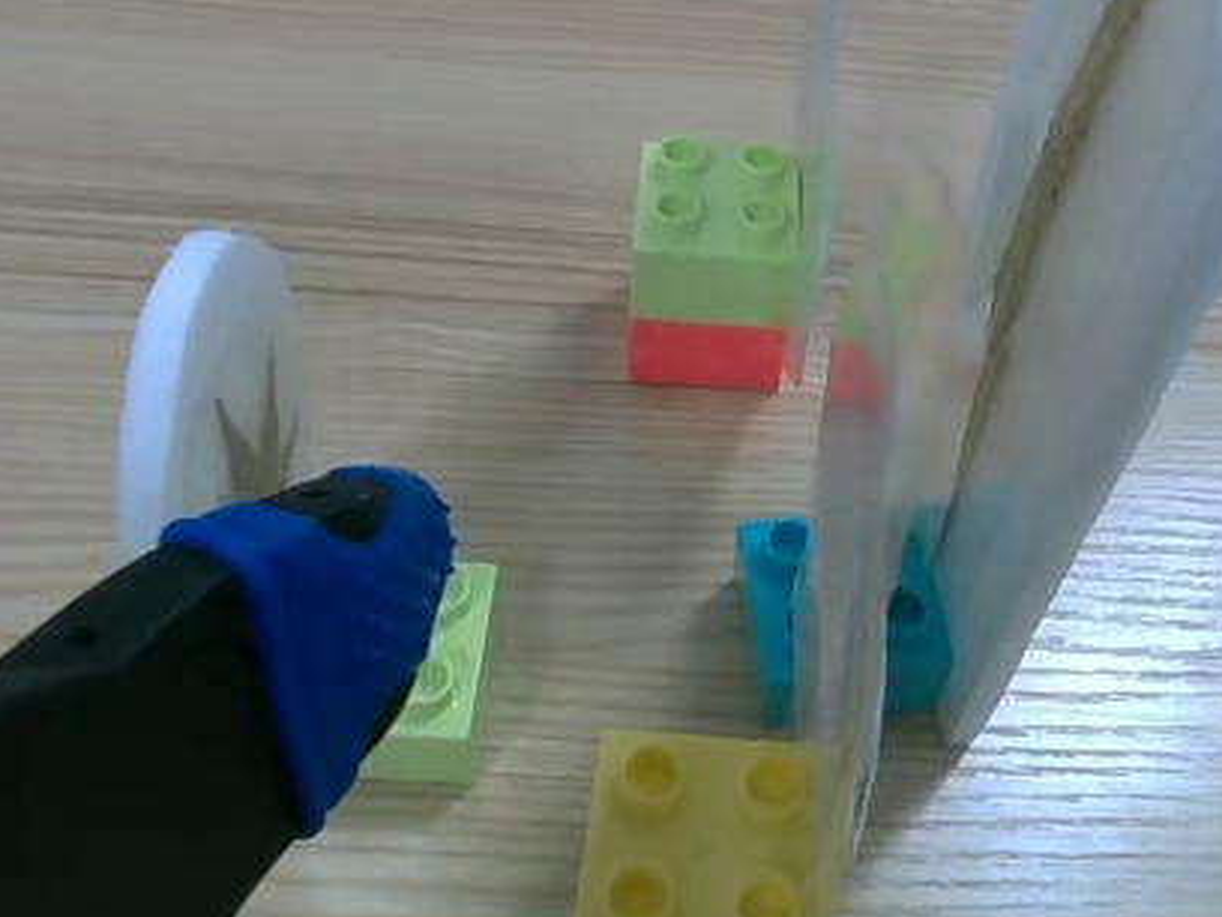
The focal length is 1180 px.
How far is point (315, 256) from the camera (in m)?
0.266
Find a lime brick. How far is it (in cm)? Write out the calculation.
Location: (720, 229)
Edges: (713, 323), (727, 147)
Size in pixels = sqrt((727 - 713)**2 + (323 - 147)**2) = 177 px
Real size ~ 3.5 cm
Distance = focal length * real size / size in pixels = 1180 * 3.5 / 177 = 23.3 cm
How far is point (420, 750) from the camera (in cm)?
18.7
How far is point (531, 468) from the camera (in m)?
0.237
